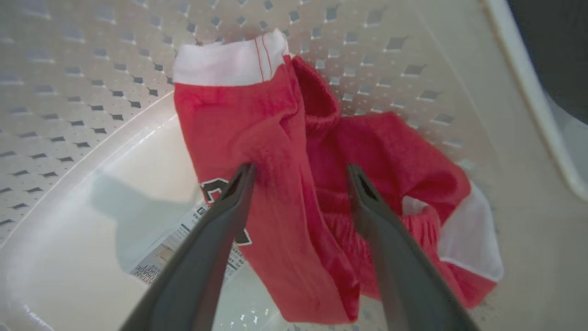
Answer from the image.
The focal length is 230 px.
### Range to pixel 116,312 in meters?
0.163 m.

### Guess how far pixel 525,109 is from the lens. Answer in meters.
0.072 m.

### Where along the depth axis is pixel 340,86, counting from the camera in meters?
0.129 m.

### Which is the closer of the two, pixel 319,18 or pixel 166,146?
Pixel 319,18.

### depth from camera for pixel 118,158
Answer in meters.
0.144 m.

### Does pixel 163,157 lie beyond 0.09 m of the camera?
Yes.

